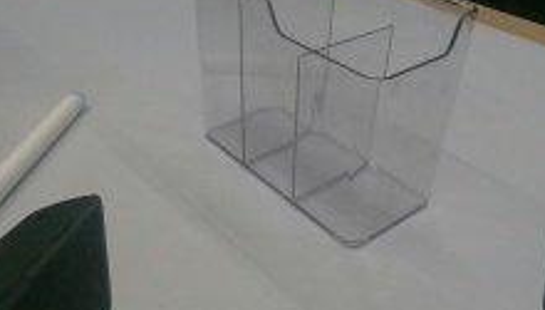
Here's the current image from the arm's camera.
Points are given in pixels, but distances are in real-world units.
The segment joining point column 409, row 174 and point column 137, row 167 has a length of 14.5cm.
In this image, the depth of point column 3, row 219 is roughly 25.6cm.
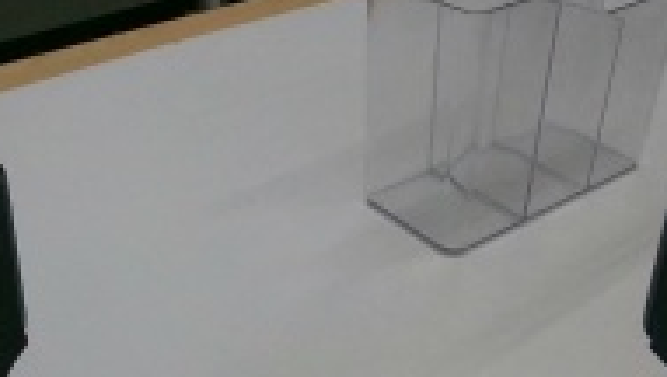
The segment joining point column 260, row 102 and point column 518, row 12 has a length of 20.8cm.
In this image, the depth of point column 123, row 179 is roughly 37.1cm.
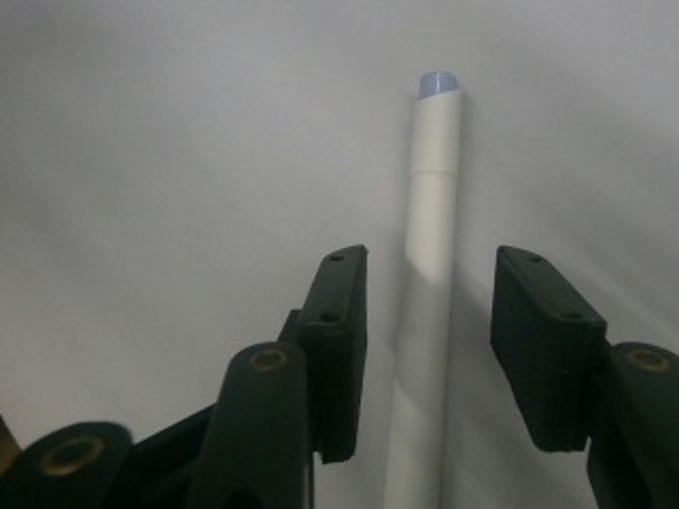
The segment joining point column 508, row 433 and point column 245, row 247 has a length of 8.7cm.
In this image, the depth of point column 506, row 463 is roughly 10.9cm.
